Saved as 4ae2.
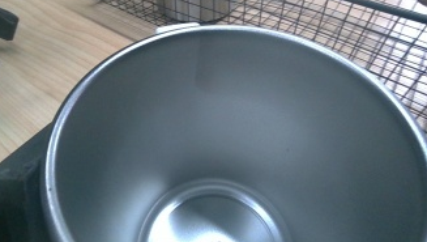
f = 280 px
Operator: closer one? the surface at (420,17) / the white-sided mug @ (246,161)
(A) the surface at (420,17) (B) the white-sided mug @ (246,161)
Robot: (B) the white-sided mug @ (246,161)
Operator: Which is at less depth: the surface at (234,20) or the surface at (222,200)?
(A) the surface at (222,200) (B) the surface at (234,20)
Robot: (A) the surface at (222,200)
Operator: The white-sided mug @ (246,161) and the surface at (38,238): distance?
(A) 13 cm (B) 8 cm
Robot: (B) 8 cm
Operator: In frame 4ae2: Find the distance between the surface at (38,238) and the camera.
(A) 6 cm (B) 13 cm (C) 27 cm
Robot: (A) 6 cm
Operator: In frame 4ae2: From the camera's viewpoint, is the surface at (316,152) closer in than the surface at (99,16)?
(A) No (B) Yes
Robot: (B) Yes
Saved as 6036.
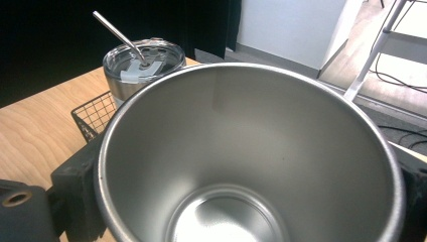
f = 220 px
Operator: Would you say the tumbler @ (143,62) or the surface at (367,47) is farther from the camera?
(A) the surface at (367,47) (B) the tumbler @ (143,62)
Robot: (A) the surface at (367,47)
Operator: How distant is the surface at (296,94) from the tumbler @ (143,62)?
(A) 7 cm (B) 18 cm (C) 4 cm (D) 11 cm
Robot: (B) 18 cm
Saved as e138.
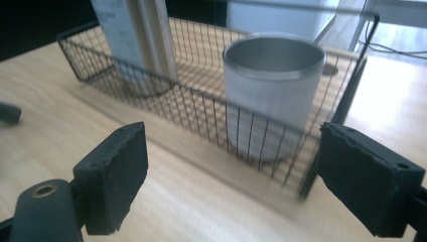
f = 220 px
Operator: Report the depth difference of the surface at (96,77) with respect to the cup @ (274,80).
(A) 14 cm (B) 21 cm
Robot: (B) 21 cm
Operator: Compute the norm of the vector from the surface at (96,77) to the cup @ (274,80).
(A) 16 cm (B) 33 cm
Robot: (B) 33 cm
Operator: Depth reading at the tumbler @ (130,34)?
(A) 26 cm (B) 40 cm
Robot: (A) 26 cm
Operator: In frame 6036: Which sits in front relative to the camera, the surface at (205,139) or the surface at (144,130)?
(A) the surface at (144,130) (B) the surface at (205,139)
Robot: (A) the surface at (144,130)
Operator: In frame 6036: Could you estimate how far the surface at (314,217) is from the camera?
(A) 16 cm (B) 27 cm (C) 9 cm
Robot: (C) 9 cm
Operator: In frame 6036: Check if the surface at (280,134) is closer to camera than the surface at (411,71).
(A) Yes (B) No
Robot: (A) Yes
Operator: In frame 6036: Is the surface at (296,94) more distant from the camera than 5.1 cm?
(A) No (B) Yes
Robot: (B) Yes
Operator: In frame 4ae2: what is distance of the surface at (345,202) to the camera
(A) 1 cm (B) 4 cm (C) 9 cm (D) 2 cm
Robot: (C) 9 cm
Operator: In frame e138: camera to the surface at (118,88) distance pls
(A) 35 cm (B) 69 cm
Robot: (A) 35 cm
